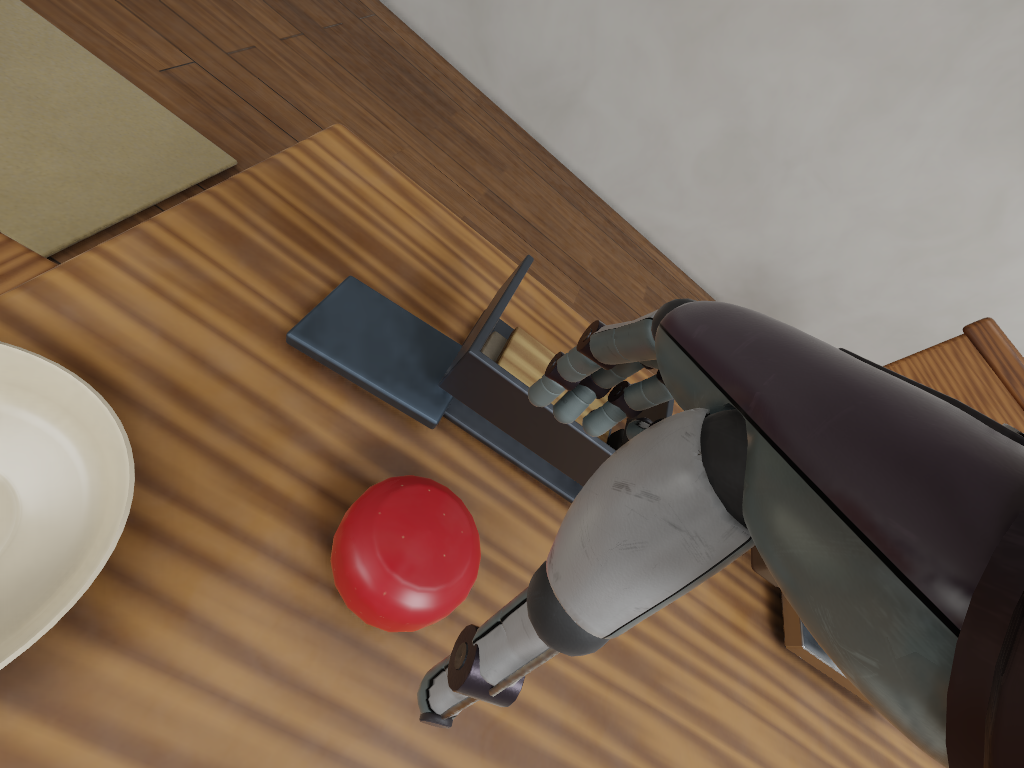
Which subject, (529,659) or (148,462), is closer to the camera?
(529,659)

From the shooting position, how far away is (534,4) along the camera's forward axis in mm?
1889

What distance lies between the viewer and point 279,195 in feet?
1.342

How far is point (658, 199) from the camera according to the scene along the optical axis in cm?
228.2

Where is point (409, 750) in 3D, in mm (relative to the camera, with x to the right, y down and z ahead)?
(-66, 234, 274)

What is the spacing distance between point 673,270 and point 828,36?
1.098 metres

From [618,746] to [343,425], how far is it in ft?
1.117

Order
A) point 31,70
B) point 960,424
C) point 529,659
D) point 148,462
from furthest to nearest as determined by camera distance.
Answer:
1. point 31,70
2. point 148,462
3. point 529,659
4. point 960,424

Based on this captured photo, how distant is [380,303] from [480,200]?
1558 millimetres

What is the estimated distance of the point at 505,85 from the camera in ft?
7.048

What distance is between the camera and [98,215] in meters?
0.977

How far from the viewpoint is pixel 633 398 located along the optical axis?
8.09 inches

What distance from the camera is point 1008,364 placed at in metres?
1.278

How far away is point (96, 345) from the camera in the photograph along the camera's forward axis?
0.926 feet

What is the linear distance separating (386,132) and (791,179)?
1.840 meters

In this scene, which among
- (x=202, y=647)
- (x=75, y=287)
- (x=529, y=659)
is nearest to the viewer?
(x=529, y=659)

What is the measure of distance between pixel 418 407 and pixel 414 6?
2.512 meters

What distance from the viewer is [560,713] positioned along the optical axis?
1.093 feet

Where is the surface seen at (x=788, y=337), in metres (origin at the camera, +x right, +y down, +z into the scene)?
(0.055, -0.009, 0.085)

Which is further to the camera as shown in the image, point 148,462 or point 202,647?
point 148,462

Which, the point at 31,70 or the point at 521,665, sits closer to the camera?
the point at 521,665

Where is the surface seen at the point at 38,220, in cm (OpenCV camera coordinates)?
(-100.7, -34.8, 91.2)

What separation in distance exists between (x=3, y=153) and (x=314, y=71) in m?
1.016
